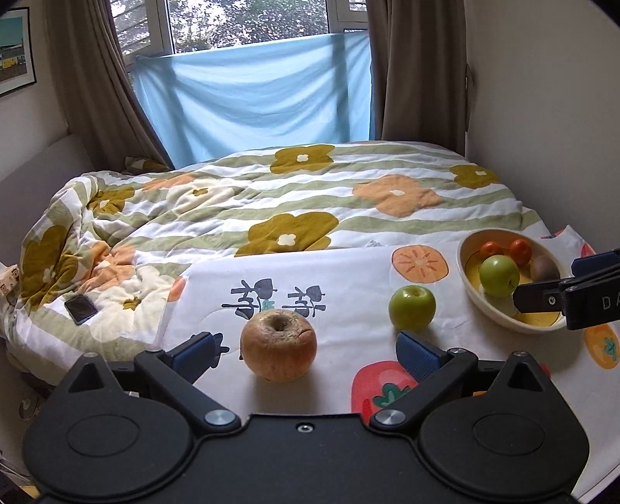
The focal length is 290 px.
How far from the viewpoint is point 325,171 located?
1078mm

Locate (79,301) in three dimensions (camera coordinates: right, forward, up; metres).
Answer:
(-0.676, 0.668, -0.095)

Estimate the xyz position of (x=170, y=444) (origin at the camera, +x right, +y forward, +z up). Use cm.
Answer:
(-2.9, 4.8, -3.7)

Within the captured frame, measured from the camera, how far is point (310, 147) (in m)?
1.221

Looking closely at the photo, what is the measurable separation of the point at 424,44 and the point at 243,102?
1.025 m

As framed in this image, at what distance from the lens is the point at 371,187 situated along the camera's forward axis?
948 mm

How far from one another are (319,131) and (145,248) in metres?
1.153

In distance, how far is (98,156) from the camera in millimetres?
1296

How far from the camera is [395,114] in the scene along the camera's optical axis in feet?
4.302

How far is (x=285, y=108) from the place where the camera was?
1.419 meters

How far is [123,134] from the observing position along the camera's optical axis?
4.310 feet

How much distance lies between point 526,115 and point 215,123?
156.2cm

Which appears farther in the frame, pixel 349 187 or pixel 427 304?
pixel 349 187

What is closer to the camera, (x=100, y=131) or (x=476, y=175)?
(x=476, y=175)

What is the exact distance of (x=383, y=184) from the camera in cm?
95.8

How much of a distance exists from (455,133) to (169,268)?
5.021 ft

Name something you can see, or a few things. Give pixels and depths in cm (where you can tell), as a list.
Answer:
- curtained window [252, 97]
- loose green apple [412, 307]: 28.4 cm
- wrinkled red apple [278, 346]: 24.2 cm
- printed cloth [349, 279]: 38.3 cm
- yellow bowl [471, 289]: 30.0 cm
- phone [80, 308]: 64.2 cm

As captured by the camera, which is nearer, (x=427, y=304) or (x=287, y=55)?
(x=427, y=304)
